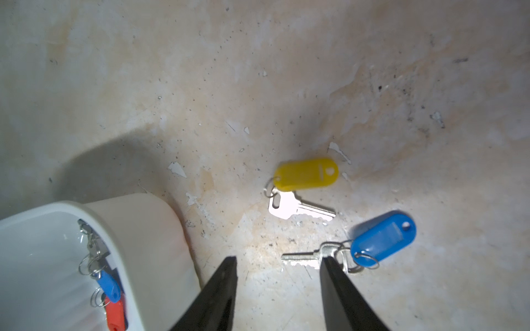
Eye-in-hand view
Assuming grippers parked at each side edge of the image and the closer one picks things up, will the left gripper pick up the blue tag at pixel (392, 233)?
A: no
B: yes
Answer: A
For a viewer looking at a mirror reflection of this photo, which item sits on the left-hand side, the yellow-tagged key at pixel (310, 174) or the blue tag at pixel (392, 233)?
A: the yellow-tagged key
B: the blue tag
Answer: B
